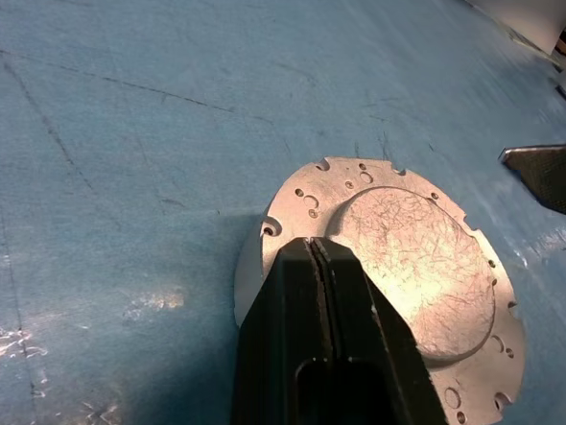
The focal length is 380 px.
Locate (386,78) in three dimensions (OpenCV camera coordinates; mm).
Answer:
(82, -107, 304)

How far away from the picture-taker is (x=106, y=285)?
10.9 cm

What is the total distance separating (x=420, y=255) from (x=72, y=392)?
10.4cm

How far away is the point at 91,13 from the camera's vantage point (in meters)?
0.166

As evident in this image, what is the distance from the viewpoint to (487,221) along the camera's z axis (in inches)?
10.47

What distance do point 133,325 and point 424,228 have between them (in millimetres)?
96

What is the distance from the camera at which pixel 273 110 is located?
199 millimetres

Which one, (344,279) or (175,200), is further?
(175,200)

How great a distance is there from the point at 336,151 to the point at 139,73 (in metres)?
0.107

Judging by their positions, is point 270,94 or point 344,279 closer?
point 344,279

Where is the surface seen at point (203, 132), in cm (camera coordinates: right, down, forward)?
(-3.4, -3.4, 16.3)

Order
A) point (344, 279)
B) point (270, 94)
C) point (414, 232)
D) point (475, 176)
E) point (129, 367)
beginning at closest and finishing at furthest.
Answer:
1. point (344, 279)
2. point (129, 367)
3. point (414, 232)
4. point (270, 94)
5. point (475, 176)

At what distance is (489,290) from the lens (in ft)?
0.409

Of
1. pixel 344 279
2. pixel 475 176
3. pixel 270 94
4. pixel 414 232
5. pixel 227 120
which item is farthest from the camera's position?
pixel 475 176

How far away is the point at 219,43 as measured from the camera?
0.205m

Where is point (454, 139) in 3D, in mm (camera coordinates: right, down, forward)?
(140, -60, 313)

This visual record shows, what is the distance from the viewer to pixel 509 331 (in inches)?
4.89

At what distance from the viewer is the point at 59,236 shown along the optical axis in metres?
0.109

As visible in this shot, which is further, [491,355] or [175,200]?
[175,200]

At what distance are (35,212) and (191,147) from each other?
6.4 centimetres

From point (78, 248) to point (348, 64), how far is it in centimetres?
23.5

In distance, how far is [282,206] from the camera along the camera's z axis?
118 mm

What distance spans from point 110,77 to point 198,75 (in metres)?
0.043
